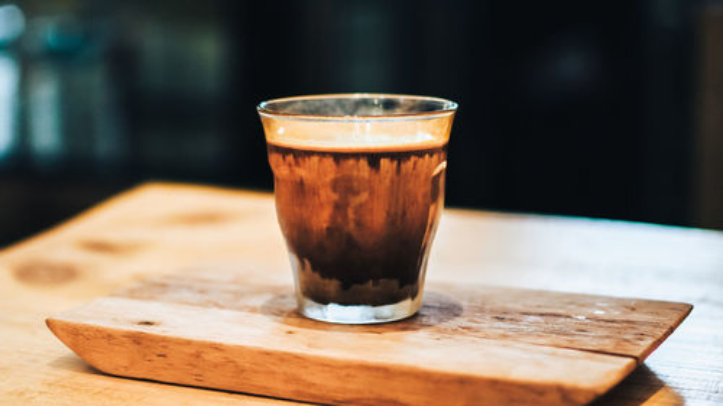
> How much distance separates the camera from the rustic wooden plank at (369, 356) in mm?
490
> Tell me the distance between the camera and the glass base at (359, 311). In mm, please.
531
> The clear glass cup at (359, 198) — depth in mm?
519
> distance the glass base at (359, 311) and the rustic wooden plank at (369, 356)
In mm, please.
43
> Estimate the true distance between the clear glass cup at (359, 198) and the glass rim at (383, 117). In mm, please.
36
